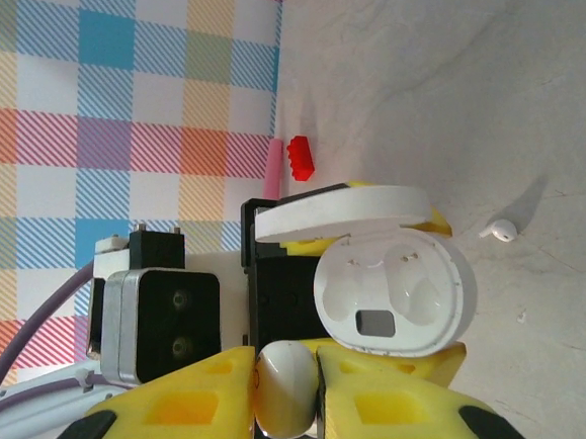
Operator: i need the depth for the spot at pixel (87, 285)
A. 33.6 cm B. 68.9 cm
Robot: B
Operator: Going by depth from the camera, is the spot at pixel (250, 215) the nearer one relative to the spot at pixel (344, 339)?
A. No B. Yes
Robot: A
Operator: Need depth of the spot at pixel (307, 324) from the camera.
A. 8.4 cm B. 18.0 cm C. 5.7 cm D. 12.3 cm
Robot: B
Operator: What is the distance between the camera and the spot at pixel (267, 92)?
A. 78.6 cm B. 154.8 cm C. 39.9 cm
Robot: A
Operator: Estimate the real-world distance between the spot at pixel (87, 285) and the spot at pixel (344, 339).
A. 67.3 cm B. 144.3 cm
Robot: A
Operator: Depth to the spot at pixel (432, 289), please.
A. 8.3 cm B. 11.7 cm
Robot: B
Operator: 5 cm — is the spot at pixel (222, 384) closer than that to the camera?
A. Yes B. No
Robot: B
